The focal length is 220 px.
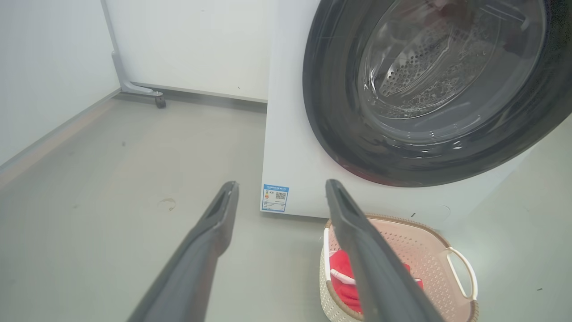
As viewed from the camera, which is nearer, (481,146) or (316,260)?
(481,146)

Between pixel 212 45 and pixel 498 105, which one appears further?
pixel 212 45

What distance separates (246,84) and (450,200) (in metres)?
1.01

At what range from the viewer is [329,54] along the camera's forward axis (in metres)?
0.35

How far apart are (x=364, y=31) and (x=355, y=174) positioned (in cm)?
28.4

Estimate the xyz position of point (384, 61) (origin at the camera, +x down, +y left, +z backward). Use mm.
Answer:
(-202, -179, -395)

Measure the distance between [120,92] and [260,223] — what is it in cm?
114.1

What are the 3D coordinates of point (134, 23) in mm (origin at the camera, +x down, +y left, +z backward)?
(-680, 694, -963)

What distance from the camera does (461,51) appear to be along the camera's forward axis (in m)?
0.38

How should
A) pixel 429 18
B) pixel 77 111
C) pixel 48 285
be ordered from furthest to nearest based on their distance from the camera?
1. pixel 77 111
2. pixel 48 285
3. pixel 429 18

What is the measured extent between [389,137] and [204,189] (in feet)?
1.96

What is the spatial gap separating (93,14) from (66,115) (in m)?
0.45

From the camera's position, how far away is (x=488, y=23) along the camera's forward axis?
338 millimetres

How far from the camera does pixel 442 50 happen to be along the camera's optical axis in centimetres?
38.1

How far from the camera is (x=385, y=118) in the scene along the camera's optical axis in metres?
0.47

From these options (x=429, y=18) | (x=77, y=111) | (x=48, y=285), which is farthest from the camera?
(x=77, y=111)

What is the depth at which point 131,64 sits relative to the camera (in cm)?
110.0

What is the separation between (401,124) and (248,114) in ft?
2.96

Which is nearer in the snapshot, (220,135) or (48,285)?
(48,285)

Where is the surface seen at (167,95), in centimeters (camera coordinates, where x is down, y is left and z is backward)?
(-44.3, 68.6, -125.1)

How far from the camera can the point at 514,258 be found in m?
0.69

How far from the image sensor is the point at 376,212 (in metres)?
0.66

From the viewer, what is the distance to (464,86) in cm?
41.2
